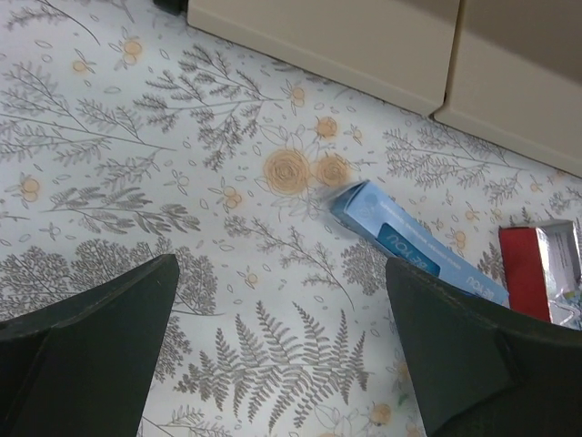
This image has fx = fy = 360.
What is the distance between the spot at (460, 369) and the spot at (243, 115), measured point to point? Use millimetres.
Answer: 256 mm
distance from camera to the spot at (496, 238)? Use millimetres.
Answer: 349 mm
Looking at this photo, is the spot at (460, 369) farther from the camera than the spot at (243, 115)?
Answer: Nope
